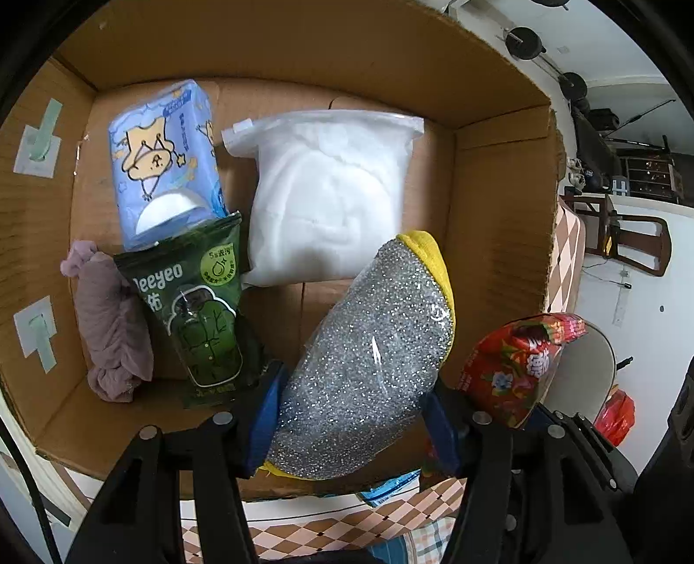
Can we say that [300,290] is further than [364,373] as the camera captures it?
Yes

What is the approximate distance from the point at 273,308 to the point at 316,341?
0.112 m

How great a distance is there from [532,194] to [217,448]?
0.725ft

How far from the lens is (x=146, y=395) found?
0.151m

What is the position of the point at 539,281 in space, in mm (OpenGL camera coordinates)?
(131, 2, -148)

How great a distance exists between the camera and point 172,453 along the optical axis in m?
0.057

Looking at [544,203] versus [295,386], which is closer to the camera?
[295,386]

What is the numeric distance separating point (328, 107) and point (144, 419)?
26.9 centimetres

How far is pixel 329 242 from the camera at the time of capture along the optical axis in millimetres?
171

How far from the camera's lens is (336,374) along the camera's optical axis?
0.340 feet

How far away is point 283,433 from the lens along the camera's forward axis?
9.7 centimetres

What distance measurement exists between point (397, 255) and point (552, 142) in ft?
0.485

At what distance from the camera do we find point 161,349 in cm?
18.0

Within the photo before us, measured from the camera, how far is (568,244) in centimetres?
37.4

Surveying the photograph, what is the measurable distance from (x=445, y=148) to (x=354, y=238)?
14.8 cm

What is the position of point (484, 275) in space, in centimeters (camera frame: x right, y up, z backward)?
(11.1, 0.6, -19.6)

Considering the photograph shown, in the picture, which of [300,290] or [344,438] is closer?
[344,438]

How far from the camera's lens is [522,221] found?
0.528 feet

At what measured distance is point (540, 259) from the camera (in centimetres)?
14.7

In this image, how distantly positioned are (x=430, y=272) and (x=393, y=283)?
15mm

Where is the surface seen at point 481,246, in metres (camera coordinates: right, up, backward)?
(0.110, 0.030, -0.199)

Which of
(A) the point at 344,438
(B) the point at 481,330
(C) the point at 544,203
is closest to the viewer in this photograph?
(A) the point at 344,438

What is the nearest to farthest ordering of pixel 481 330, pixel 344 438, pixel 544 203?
pixel 344 438 → pixel 544 203 → pixel 481 330
